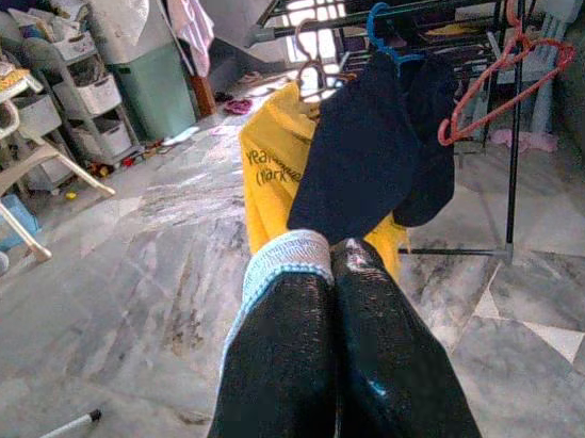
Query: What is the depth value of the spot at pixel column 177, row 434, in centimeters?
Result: 105.0 cm, roughly.
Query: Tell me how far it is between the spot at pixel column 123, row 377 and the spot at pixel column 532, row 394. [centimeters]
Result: I'd say 106.4 cm.
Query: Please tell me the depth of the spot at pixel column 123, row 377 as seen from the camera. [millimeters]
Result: The spot at pixel column 123, row 377 sits about 1216 mm away.
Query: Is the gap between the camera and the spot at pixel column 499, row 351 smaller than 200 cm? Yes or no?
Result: Yes.
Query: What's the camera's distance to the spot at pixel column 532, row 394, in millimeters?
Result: Somewhere near 976 mm.
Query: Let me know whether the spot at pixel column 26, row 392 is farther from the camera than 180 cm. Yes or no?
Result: No.
